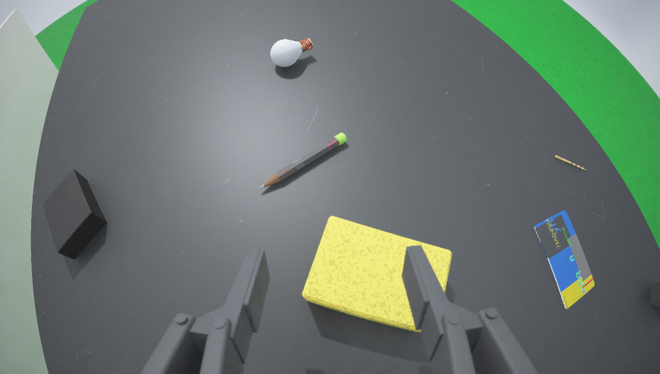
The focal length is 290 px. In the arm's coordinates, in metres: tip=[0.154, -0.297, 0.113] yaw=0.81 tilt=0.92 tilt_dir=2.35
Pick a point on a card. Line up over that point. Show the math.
Card: pixel (565, 257)
Spot straight below the gripper: (333, 277)
Gap right in the picture ≈ 0.220 m
Gap up in the picture ≈ 0.002 m
Picture right, in the arm's axes = (cos(yaw), sin(yaw)) = (cos(0.81), sin(0.81)) = (0.689, 0.724)
Picture up, in the arm's axes = (-sin(yaw), cos(yaw)) = (-0.724, 0.689)
Move = gap right · picture right + gap up · picture up = 0.220 · (0.689, 0.724) + 0.002 · (-0.724, 0.689) = (0.150, 0.161) m
Target = tip + move = (0.154, -0.297) + (0.150, 0.161) = (0.304, -0.136) m
Distance to move = √(0.150² + 0.161²) = 0.220 m
Lined up to begin with (within 0.02 m)? 0.220 ≥ 0.02, so no
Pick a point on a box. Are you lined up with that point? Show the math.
Box: pixel (73, 215)
Spot straight below the gripper: (333, 277)
Gap right in the picture ≈ -0.232 m
Gap up in the picture ≈ 0.036 m
Picture right, in the arm's axes = (cos(yaw), sin(yaw)) = (cos(0.81), sin(0.81)) = (0.689, 0.724)
Picture up, in the arm's axes = (-sin(yaw), cos(yaw)) = (-0.724, 0.689)
Move = gap right · picture right + gap up · picture up = -0.232 · (0.689, 0.724) + 0.036 · (-0.724, 0.689) = (-0.186, -0.143) m
Target = tip + move = (0.154, -0.297) + (-0.186, -0.143) = (-0.032, -0.440) m
Distance to move = √((-0.186)² + (-0.143)²) = 0.235 m
Lined up (within 0.02 m)? 0.235 ≥ 0.02, so no
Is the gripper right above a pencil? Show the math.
Pencil: pixel (306, 160)
Spot straight below the gripper: (333, 277)
Gap right in the picture ≈ -0.020 m
Gap up in the picture ≈ 0.097 m
Picture right, in the arm's axes = (cos(yaw), sin(yaw)) = (cos(0.81), sin(0.81)) = (0.689, 0.724)
Picture up, in the arm's axes = (-sin(yaw), cos(yaw)) = (-0.724, 0.689)
Move = gap right · picture right + gap up · picture up = -0.020 · (0.689, 0.724) + 0.097 · (-0.724, 0.689) = (-0.084, 0.052) m
Target = tip + move = (0.154, -0.297) + (-0.084, 0.052) = (0.070, -0.245) m
Distance to move = √((-0.084)² + 0.052²) = 0.099 m
Lined up (within 0.02 m)? 0.099 ≥ 0.02, so no
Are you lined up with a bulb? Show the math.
Bulb: pixel (289, 51)
Spot straight below the gripper: (333, 277)
Gap right in the picture ≈ -0.041 m
Gap up in the picture ≈ 0.222 m
Picture right, in the arm's axes = (cos(yaw), sin(yaw)) = (cos(0.81), sin(0.81)) = (0.689, 0.724)
Picture up, in the arm's axes = (-sin(yaw), cos(yaw)) = (-0.724, 0.689)
Move = gap right · picture right + gap up · picture up = -0.041 · (0.689, 0.724) + 0.222 · (-0.724, 0.689) = (-0.189, 0.123) m
Target = tip + move = (0.154, -0.297) + (-0.189, 0.123) = (-0.035, -0.174) m
Distance to move = √((-0.189)² + 0.123²) = 0.225 m
Lined up (within 0.02 m)? 0.225 ≥ 0.02, so no
